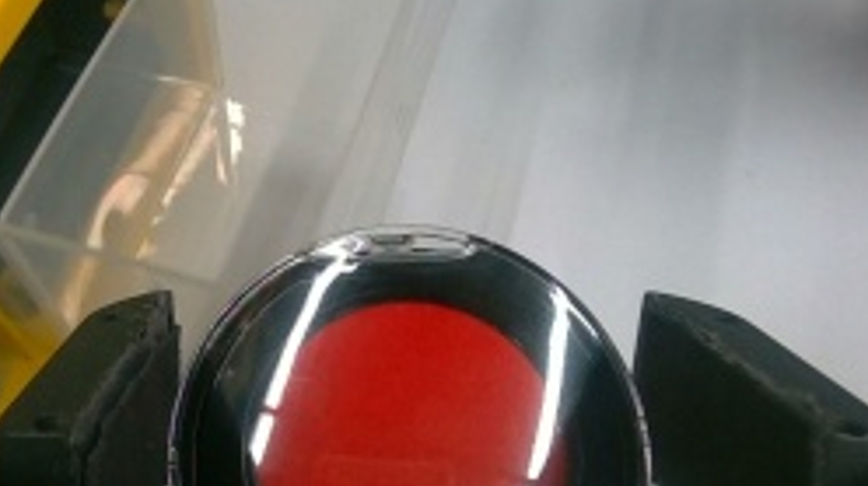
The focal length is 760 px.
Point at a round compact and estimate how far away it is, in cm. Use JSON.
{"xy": [414, 470], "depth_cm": 8.2}
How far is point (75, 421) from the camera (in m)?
0.067
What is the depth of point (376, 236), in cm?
9.1
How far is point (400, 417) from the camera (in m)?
0.084
